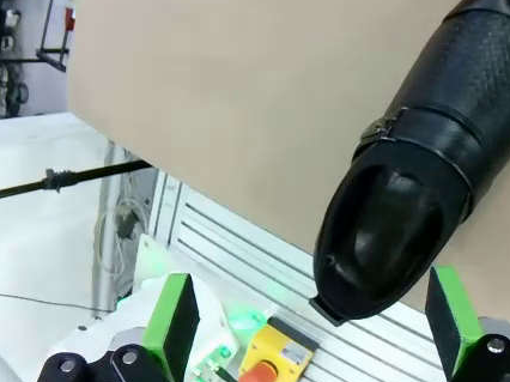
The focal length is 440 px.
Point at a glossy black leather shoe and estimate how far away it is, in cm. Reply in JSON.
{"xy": [477, 90], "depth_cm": 22.4}
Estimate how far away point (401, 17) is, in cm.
29.8
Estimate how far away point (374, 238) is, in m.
0.245
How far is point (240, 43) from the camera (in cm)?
36.2
